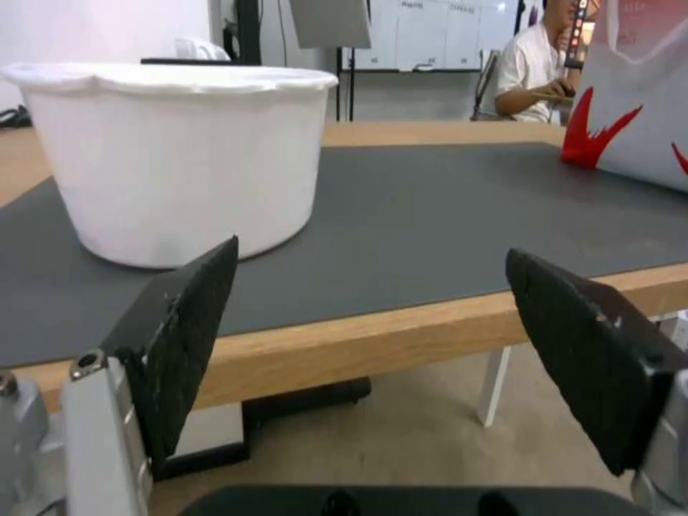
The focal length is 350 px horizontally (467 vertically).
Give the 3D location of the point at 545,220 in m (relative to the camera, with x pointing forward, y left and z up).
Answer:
(0.340, -0.197, 0.029)

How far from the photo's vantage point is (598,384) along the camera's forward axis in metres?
0.086

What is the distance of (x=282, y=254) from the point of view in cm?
26.4

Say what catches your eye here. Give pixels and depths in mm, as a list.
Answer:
- bowl (172, 154): 206 mm

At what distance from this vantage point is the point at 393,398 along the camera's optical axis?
1.318 meters

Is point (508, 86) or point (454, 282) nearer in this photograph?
point (454, 282)

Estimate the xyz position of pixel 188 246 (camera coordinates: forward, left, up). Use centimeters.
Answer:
(23.5, 10.5, 0.7)

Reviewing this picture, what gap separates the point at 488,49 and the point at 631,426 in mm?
3604

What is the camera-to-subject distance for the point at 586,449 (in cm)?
116.4

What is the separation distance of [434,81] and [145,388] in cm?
349.9

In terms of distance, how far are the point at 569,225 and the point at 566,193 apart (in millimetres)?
105

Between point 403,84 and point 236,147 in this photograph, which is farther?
point 403,84

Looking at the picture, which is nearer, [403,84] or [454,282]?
[454,282]

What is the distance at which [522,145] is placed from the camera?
0.658 m

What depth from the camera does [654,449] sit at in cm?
7.2

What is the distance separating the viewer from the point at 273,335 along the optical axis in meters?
0.197

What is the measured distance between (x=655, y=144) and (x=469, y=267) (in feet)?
1.215

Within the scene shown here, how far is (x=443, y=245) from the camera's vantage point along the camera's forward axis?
0.937ft
